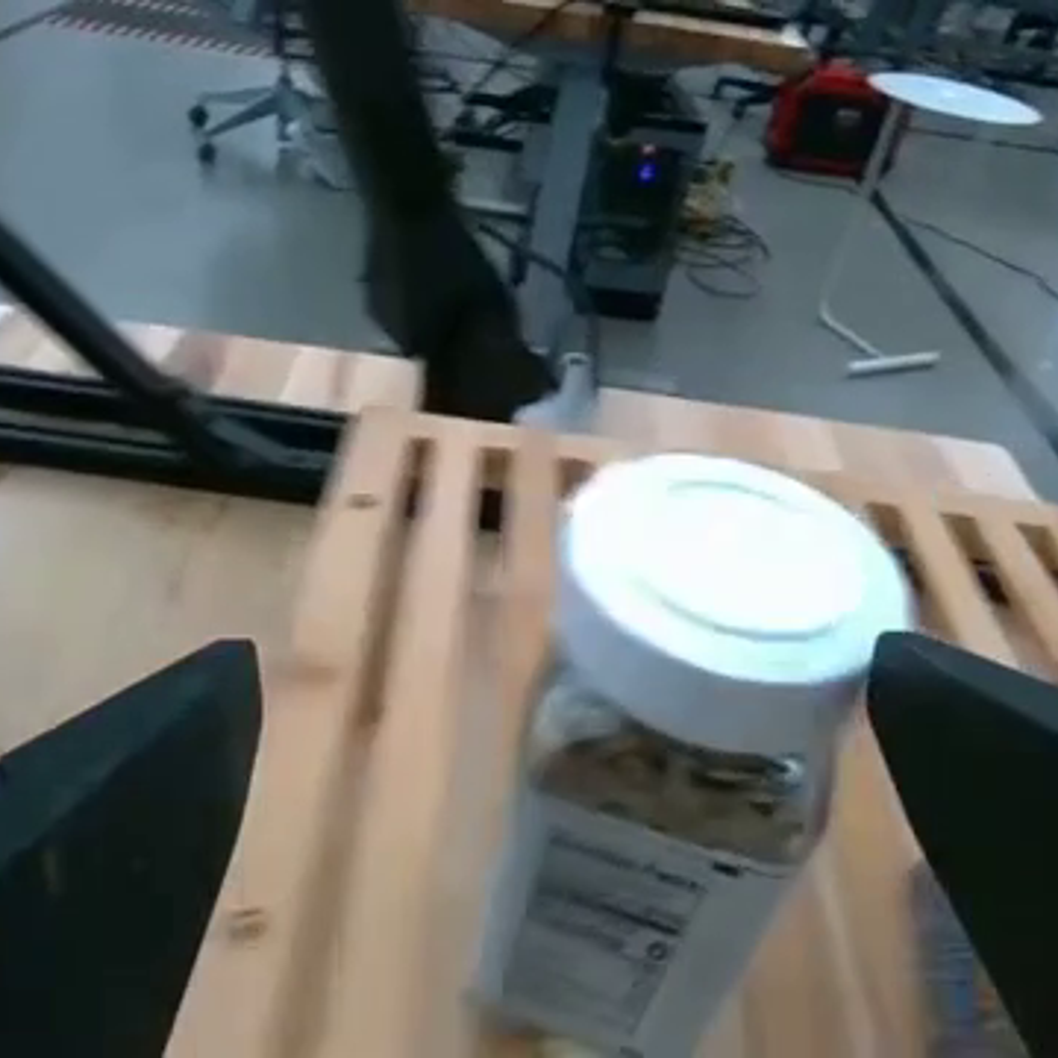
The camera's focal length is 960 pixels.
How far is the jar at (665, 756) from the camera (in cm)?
12.0
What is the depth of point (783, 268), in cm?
303.8
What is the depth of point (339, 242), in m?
2.791
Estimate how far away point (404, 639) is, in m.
0.248
